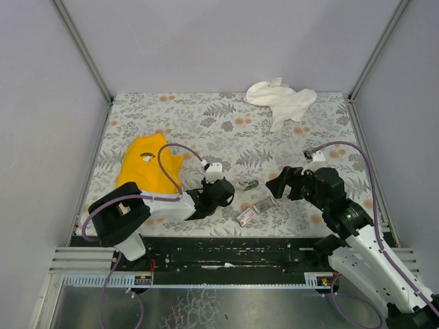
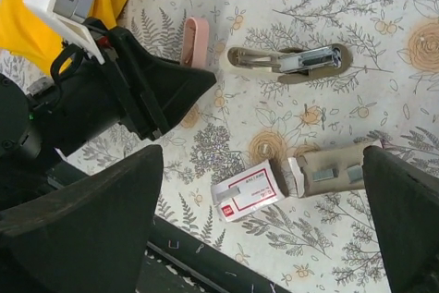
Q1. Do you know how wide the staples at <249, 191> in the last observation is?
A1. 37 mm

